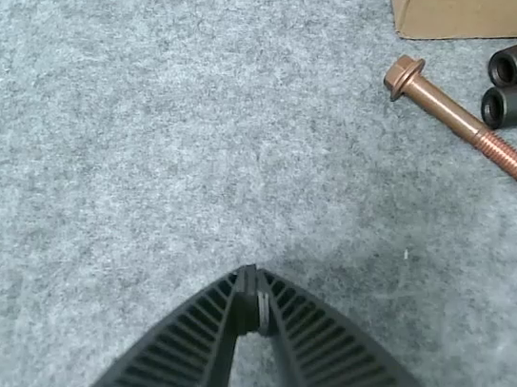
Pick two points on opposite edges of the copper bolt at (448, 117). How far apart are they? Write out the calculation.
True size ≈ 6.6 cm
Endpoints: (392, 65), (507, 172)
Apparent size = √((507 − 392)² + (172 − 65)²) = 157 px
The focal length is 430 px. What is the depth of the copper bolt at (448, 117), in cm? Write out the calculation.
Depth = focal length × true size / apparent size = 430 × 6.6 / 157 = 18.1 cm
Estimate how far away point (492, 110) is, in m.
0.184
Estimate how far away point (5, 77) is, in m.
0.200
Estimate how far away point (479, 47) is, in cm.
20.7
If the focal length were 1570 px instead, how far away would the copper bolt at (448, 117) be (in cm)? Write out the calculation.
Depth = focal length × true size / apparent size = 1570 × 6.6 / 157 = 66.0 cm
